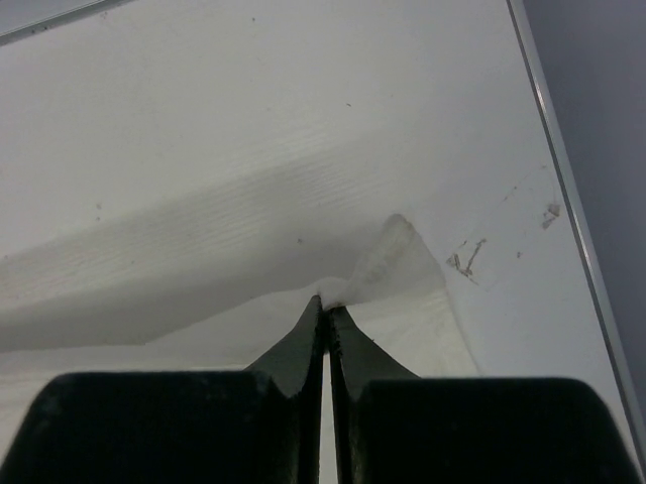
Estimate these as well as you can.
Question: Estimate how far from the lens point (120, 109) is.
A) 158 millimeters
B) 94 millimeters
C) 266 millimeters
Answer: C)

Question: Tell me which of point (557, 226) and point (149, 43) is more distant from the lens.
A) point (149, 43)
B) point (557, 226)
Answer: B)

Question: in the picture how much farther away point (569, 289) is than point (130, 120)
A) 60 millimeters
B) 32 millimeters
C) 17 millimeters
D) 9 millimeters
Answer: A)

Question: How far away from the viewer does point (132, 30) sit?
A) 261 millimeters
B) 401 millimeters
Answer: A)

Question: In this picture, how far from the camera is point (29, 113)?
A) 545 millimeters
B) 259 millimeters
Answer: B)

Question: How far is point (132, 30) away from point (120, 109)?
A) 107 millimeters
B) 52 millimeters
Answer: B)

